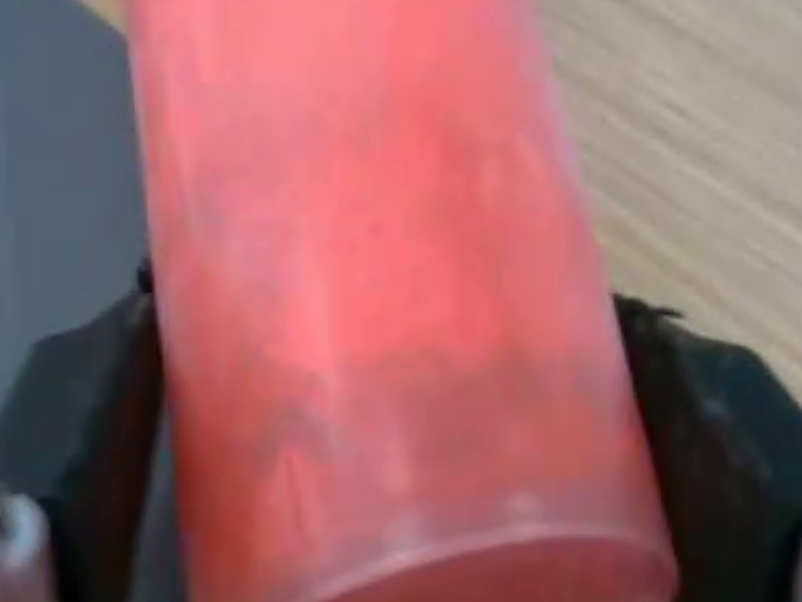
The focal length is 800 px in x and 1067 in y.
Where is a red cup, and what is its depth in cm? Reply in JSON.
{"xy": [357, 201], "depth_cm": 10.2}
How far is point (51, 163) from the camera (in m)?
0.174
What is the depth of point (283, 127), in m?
0.107
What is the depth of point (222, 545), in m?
0.099
